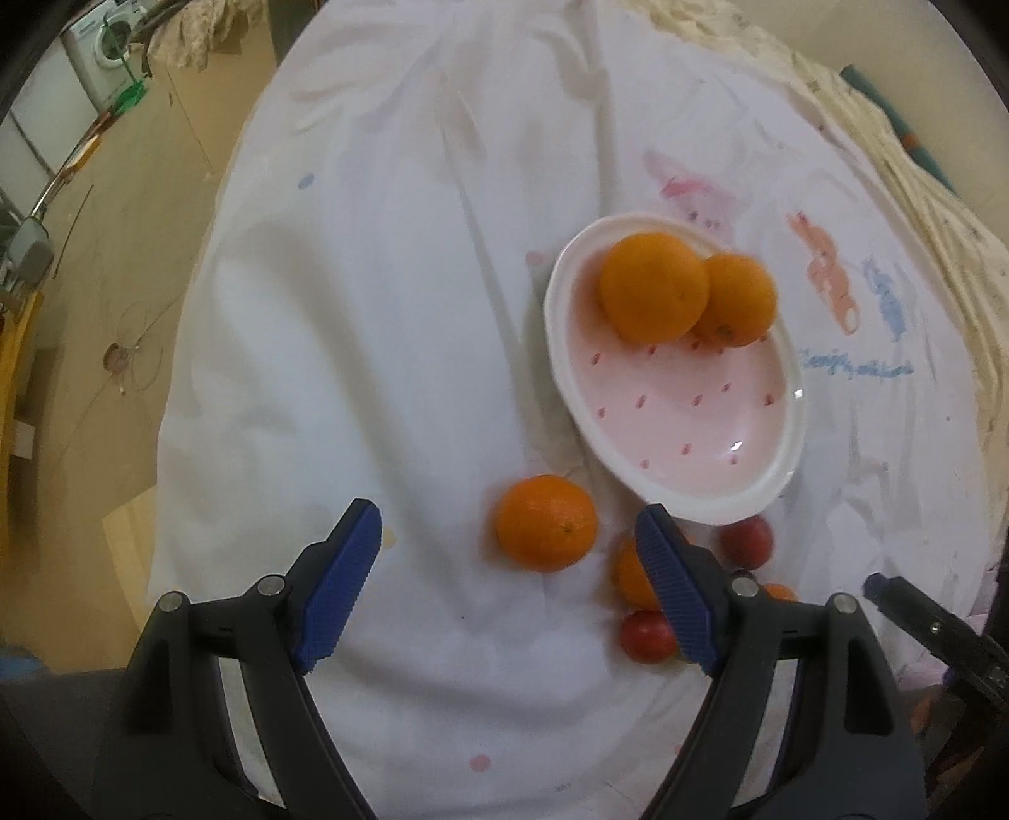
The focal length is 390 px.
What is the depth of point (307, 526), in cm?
14.0
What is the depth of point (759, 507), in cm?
18.3
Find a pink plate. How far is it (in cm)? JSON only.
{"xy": [699, 428], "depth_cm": 21.9}
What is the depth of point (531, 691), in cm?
15.0
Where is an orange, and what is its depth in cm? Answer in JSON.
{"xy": [544, 519], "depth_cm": 15.1}
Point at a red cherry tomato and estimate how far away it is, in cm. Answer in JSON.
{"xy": [646, 633], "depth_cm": 16.1}
